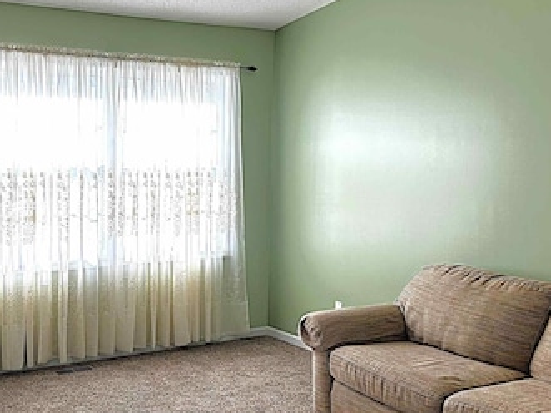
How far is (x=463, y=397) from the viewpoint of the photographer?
348 centimetres

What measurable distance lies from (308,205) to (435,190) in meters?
1.30

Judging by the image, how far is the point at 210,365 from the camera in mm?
5436

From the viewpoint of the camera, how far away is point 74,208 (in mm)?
5222

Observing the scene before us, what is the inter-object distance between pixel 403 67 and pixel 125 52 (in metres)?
1.96

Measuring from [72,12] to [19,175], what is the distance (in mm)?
1212

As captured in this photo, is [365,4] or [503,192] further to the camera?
[365,4]

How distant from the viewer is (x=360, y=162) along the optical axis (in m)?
5.48

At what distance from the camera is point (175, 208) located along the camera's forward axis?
5.70m

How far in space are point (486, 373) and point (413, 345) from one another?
1.91 feet

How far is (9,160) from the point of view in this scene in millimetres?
4941

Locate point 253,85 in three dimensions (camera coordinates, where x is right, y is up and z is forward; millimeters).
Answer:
(-178, 972, 6168)

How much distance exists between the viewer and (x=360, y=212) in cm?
549

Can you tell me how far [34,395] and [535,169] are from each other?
3.21m

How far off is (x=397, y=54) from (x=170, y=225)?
2.03 metres

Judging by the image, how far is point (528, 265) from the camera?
440 cm

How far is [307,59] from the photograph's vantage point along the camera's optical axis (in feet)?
19.4

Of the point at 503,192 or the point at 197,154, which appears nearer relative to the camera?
the point at 503,192

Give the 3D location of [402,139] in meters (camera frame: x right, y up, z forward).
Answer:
(0.83, 0.45, 5.14)

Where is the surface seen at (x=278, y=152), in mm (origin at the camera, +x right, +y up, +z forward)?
(22, 443, 6287)

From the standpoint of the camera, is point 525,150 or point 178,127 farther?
point 178,127
